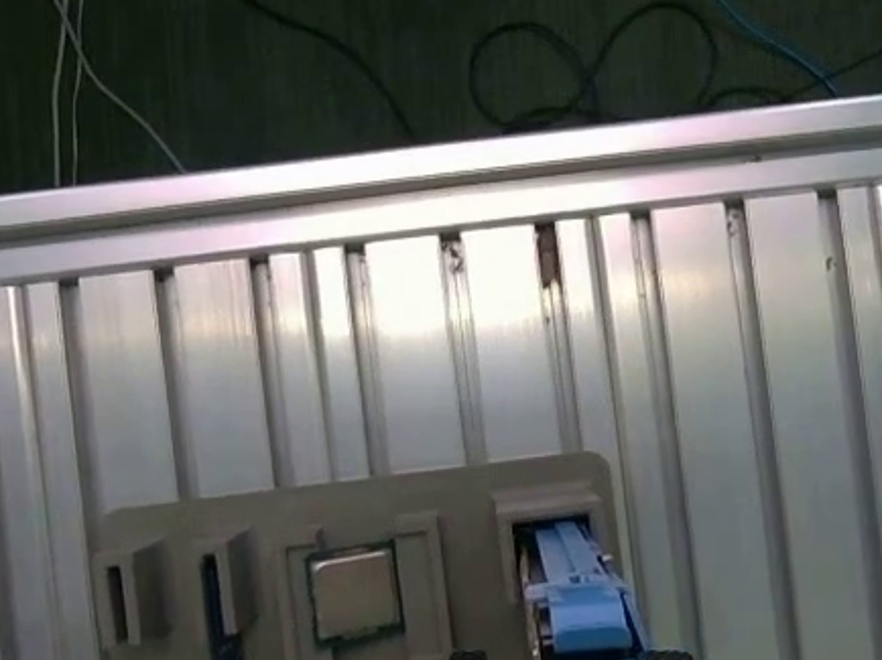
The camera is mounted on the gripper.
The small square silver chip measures 3.3 cm across.
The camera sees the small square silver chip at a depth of 31.4 cm.
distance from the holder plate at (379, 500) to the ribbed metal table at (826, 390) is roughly 19.1 cm
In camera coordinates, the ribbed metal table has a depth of 33.8 cm.
